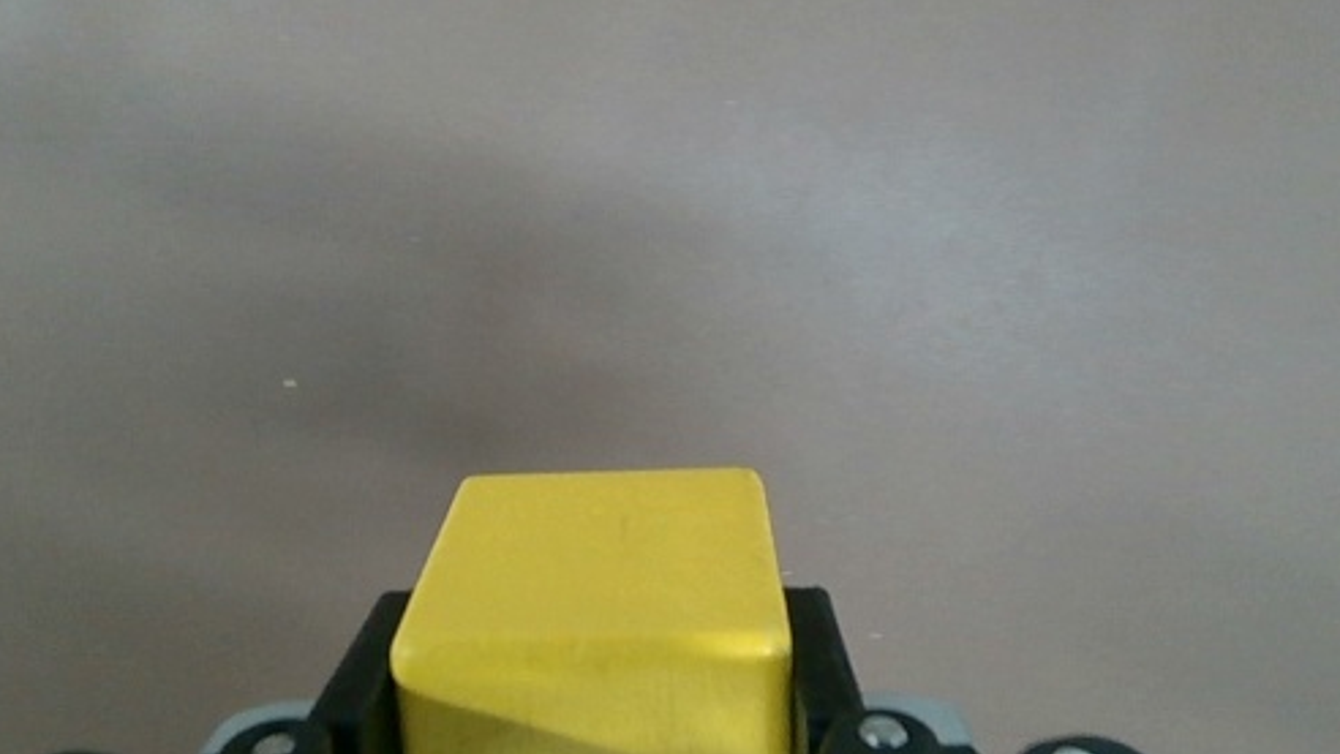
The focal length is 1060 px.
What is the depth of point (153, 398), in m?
0.421
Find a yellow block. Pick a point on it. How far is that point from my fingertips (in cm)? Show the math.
Where the fingertips would meet: pixel (604, 641), depth ~ 16.4 cm
Yellow block: pixel (592, 646), depth ~ 12.9 cm
Ahead = object depth - fingertip depth = 12.9 - 16.4 = -3.5 cm
Right of the fingertips ~ 0.1 cm
Down from the fingertips ~ -1.2 cm
Distance = sqrt(ahead**2 + right**2 + down**2) = sqrt((-3.5)**2 + 0.1**2 + (-1.2)**2) = 3.7 cm
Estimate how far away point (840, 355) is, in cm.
41.4
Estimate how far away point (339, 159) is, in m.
0.418
